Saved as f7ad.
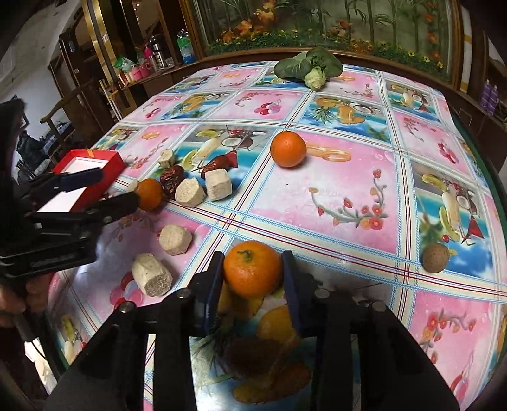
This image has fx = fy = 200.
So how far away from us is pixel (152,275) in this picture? Roughly 11.3 centimetres.
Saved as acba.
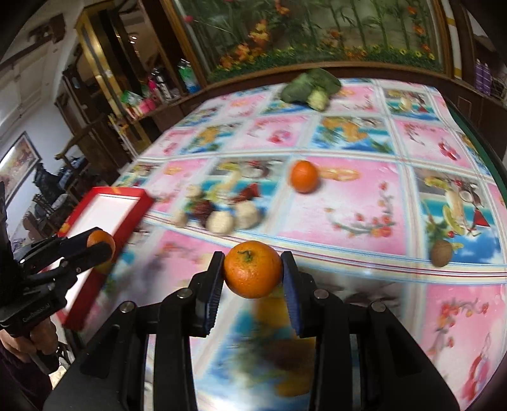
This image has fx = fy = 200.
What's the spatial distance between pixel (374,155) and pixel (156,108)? Roughly 188.6 centimetres.
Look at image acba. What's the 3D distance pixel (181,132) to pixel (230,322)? Roughly 51.4 centimetres.
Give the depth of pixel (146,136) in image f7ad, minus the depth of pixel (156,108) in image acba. -120.9 centimetres.
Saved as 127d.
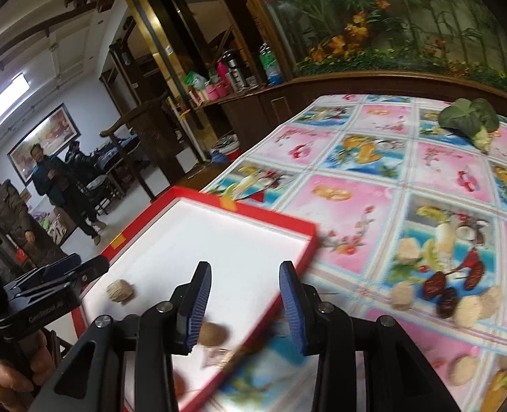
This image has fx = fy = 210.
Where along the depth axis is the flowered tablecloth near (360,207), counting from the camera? Roughly 22.4 centimetres.
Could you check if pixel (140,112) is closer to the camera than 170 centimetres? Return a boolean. True
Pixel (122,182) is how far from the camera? Roughly 332.0 centimetres.
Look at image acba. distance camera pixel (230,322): Roughly 13.7 centimetres.
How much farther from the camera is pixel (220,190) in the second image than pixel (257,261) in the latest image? 4.3 centimetres.
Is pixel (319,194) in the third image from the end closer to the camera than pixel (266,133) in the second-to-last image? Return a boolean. True
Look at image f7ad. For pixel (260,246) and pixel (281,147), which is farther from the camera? Pixel (281,147).
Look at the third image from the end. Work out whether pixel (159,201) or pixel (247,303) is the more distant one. Pixel (159,201).
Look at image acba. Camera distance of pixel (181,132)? Roughly 50.5 centimetres.
